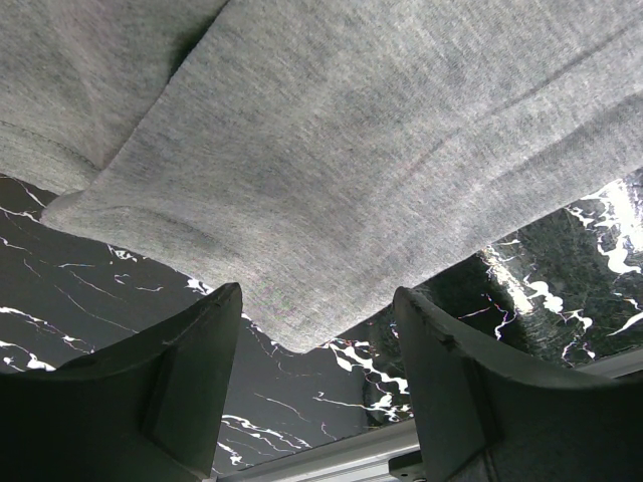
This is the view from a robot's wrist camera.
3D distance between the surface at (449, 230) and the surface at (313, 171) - 63 mm.
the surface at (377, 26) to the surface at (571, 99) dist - 68 mm.
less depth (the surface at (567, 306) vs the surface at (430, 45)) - The surface at (430, 45).
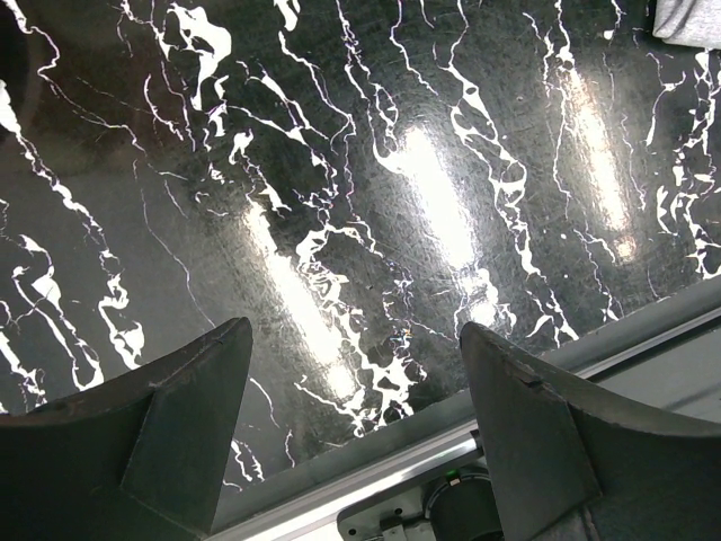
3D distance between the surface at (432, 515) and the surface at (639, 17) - 372 mm.
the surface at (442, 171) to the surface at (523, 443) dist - 225 mm.
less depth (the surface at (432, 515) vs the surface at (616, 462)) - The surface at (616, 462).
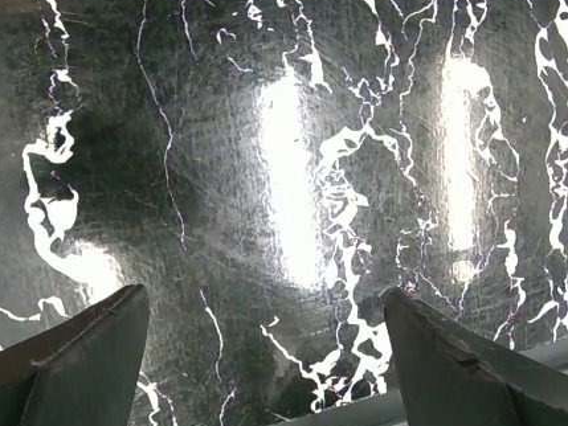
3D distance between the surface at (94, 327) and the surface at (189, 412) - 182 mm.
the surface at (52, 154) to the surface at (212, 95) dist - 75 mm.
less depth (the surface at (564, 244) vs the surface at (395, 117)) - The surface at (395, 117).
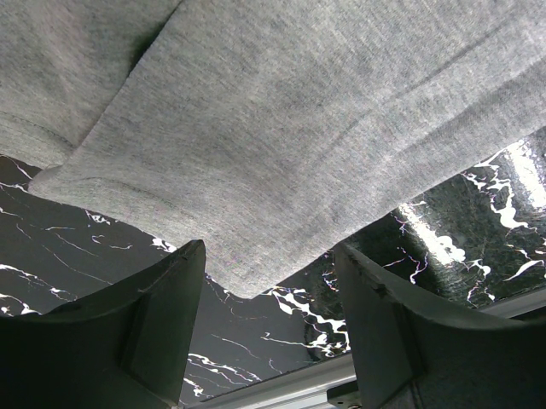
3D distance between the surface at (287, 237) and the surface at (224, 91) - 87 mm.
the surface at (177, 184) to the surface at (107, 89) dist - 52 mm.
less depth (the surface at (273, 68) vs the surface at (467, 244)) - The surface at (273, 68).
